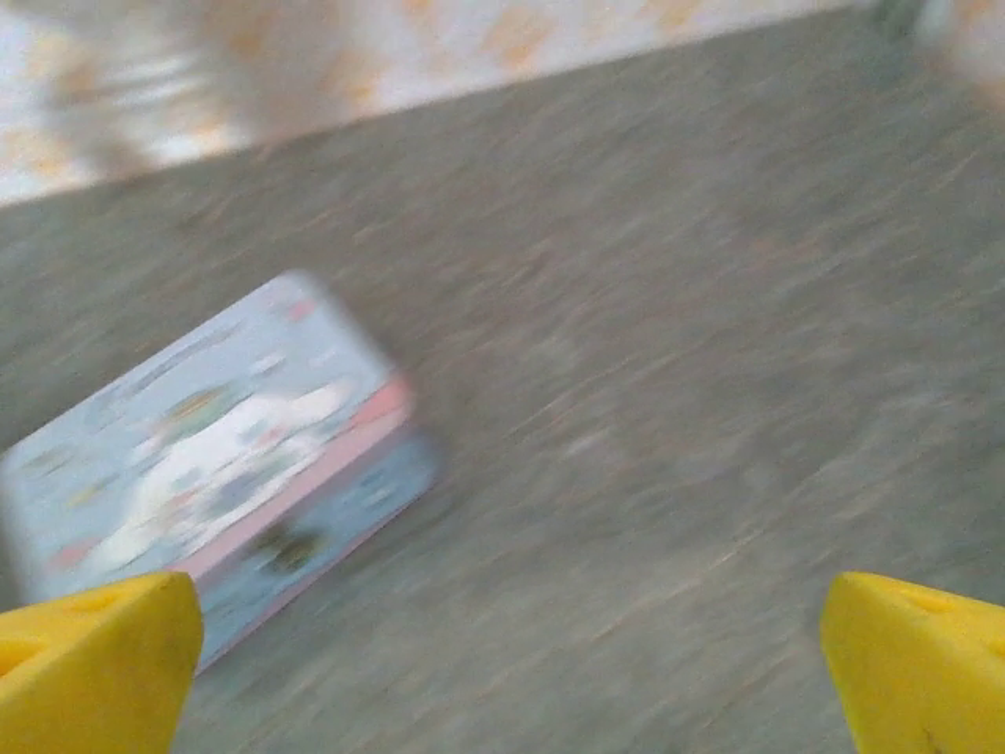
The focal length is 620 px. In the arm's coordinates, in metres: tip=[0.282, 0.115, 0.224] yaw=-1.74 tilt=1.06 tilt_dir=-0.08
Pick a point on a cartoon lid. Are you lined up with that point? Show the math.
Cartoon lid: at (148, 470)
Going straight down, the gripper lands at: (589, 724)
Offset right in the picture ≈ -0.192 m
Offset up in the picture ≈ 0.098 m
Picture right, in the arm's axes = (cos(yaw), sin(yaw)) = (cos(-1.74), sin(-1.74)) = (-0.168, -0.986)
Picture up, in the arm's axes = (-sin(yaw), cos(yaw)) = (0.986, -0.168)
Move = offset right · picture right + offset up · picture up = -0.192 · (-0.168, -0.986) + 0.098 · (0.986, -0.168) = (0.129, 0.173) m
New position = tip + move = (0.282, 0.115) + (0.129, 0.173) = (0.411, 0.288) m
Length of the move = √(0.129² + 0.173²) = 0.216 m
Lined up (within 0.02 m)? 0.216 ≥ 0.02, so no
